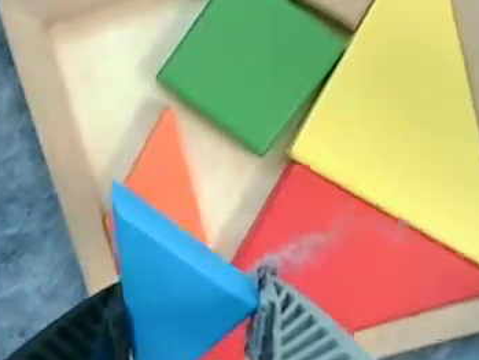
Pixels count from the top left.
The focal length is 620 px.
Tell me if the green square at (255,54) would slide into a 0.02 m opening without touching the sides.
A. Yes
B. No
B
